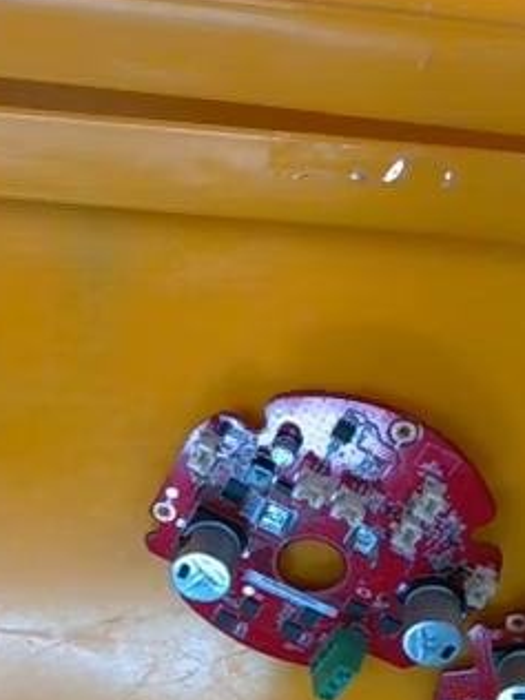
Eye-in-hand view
Give the depth of point (337,158) relative to the camera. I need it in centimeters. Reply in plain English.
=> By my estimate, point (337,158) is 14.7 centimetres from the camera.
i need the depth for point (238,373)
I need it in centimeters. Reply in plain English.
=> Point (238,373) sits 22.9 centimetres from the camera.
What depth would a depth sensor at the camera report for point (96,446) in centimeters? Reply in plain English.
=> Seen from the camera, point (96,446) lies at a depth of 23.9 centimetres.
How far does the camera sit from point (251,670) in centimeters? Reply in plain English.
=> The distance from the camera to point (251,670) comes out to 25.8 centimetres.
Can you tell me whether point (227,131) or point (284,464) is closer to the camera? Reply in plain English.
=> When point (227,131) and point (284,464) are compared by distance to the camera, the closer is point (227,131).
Say how far point (337,158) is from point (284,464). I need it in centimeters. Reply in plain English.
=> The direct distance between point (337,158) and point (284,464) works out to 9.6 centimetres.
distance from point (238,373) to point (227,131) in centimeters? Reply in plain English.
=> The direct distance between point (238,373) and point (227,131) works out to 9.1 centimetres.
